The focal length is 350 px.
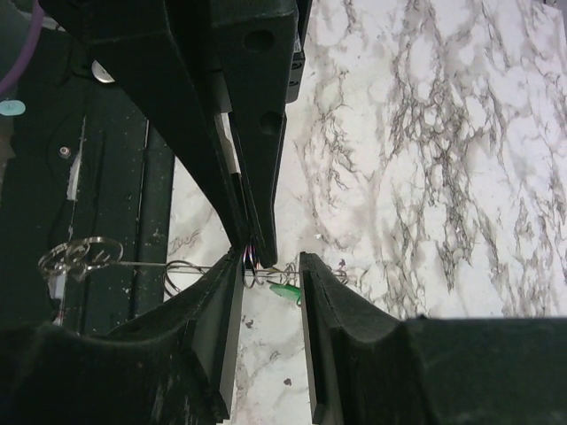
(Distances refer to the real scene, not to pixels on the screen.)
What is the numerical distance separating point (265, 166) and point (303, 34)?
0.053 m

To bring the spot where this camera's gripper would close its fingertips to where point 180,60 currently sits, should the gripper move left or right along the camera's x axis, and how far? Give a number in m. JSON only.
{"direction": "left", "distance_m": 0.022}

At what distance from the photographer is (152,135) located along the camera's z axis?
1.283 ft

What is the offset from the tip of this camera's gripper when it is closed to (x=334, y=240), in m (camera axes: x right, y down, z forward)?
(0.066, 0.012, 0.288)

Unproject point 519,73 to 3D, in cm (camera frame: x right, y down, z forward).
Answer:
(41.4, -25.1, 60.9)

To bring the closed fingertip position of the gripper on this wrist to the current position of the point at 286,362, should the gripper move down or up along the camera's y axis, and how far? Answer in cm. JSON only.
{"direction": "down", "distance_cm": 14.8}

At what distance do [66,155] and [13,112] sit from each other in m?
0.064

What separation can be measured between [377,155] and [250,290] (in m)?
0.252

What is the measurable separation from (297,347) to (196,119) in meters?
0.345

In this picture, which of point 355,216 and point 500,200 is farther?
point 500,200

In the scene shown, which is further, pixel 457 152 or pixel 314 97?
pixel 457 152

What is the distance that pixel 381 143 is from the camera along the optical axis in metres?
0.484

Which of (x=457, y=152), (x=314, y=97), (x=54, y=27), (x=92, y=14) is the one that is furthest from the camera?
(x=457, y=152)

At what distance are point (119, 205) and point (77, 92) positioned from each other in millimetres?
129

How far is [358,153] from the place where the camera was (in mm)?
470

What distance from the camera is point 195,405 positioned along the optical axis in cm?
7.4

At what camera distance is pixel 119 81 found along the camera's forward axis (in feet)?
0.306

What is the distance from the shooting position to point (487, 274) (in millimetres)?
510

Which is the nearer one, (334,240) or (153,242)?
(153,242)

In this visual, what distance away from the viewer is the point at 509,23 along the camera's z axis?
622mm

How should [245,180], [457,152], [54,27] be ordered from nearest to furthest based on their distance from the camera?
[245,180]
[54,27]
[457,152]

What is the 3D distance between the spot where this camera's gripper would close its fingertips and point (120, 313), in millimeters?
270

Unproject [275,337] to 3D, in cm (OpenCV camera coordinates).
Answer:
(-1.3, 13.9, 39.4)

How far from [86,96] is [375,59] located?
1.262 ft

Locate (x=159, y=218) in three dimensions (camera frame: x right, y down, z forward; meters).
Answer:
(-0.139, 0.004, 0.378)

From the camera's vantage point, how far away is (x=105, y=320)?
0.344 metres

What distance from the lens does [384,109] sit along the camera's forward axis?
0.497 metres
